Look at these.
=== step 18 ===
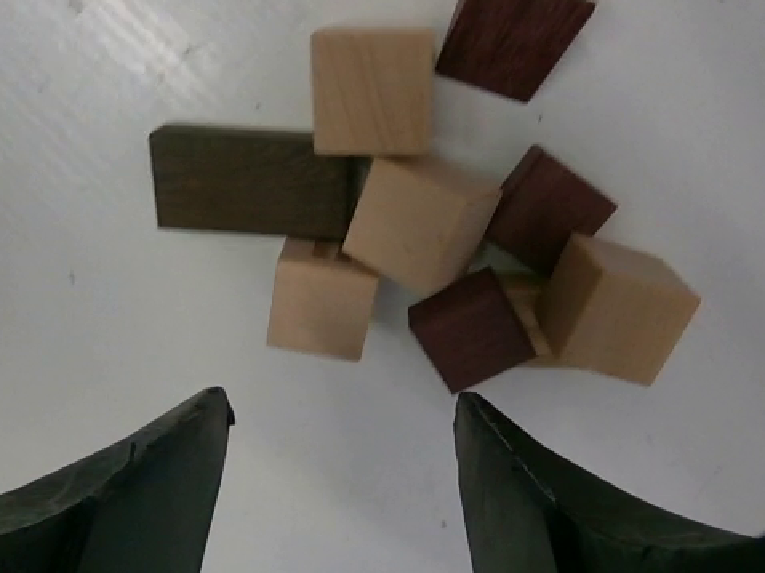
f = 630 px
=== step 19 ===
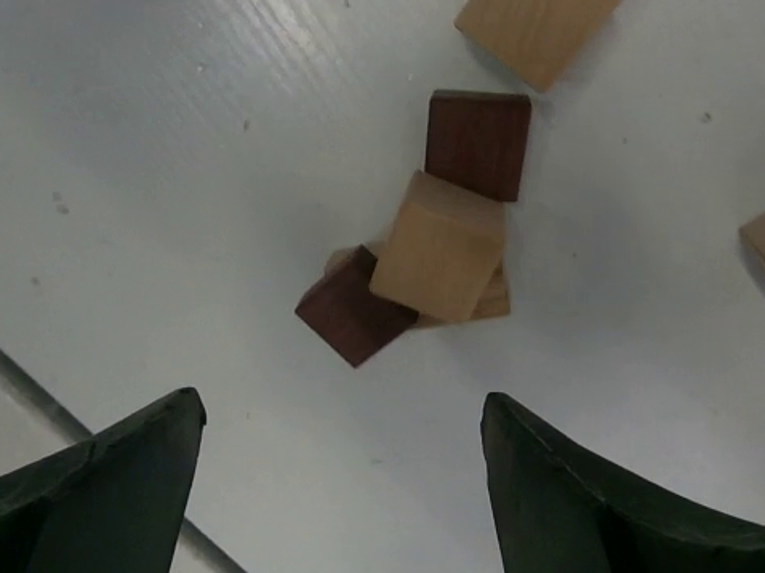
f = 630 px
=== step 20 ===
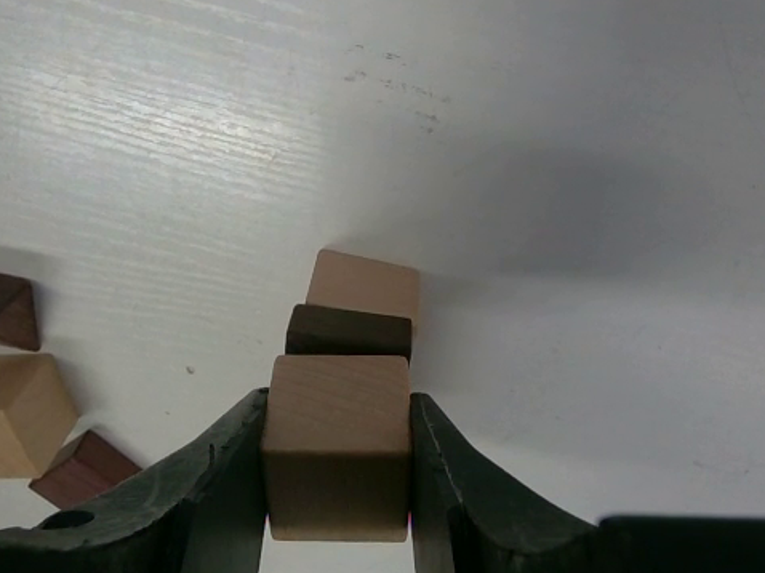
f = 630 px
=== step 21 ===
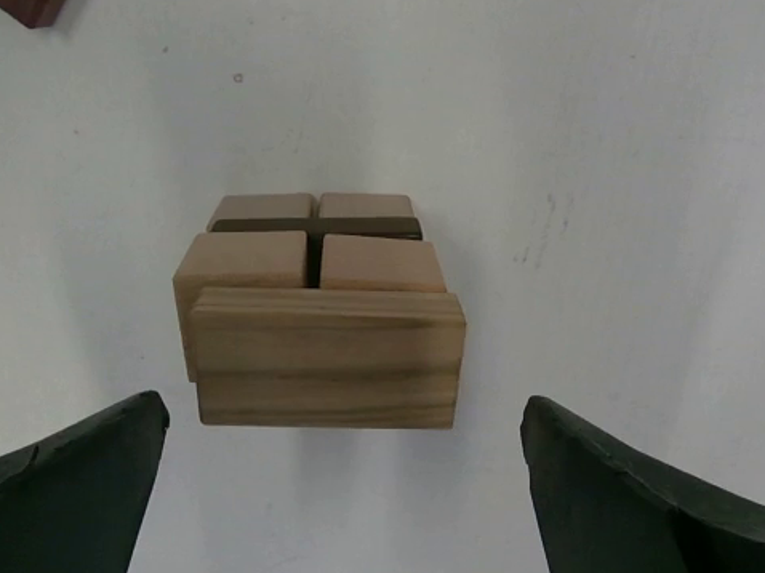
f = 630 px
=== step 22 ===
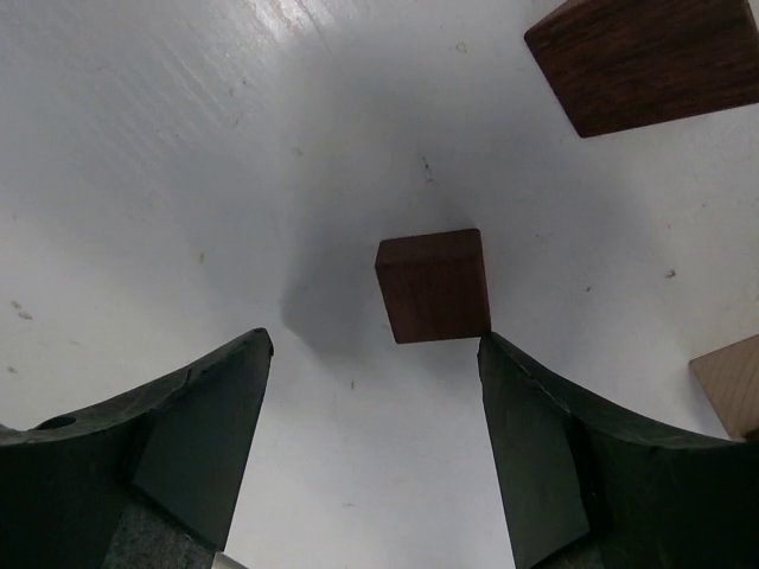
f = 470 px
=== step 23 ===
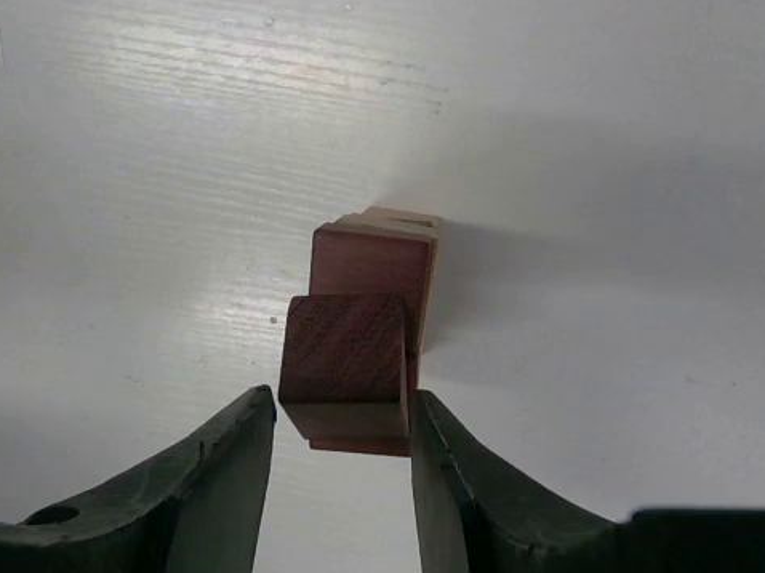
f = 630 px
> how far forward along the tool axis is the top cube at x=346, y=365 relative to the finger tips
Approx. 6 mm.
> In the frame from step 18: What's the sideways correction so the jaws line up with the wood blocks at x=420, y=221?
21 mm to the right to line up with the wood blocks at x=420, y=221.
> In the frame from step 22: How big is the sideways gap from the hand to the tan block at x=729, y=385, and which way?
About 109 mm to the right, I think.
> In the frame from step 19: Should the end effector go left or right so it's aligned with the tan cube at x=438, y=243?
My answer: right.
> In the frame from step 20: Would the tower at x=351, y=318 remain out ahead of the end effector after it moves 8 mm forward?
yep
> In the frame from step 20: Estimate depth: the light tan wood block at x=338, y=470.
It's about 124 mm away.
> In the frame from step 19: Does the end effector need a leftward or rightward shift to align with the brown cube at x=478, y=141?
Right for the brown cube at x=478, y=141.
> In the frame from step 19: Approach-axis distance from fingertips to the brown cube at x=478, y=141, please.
About 80 mm, forward only.
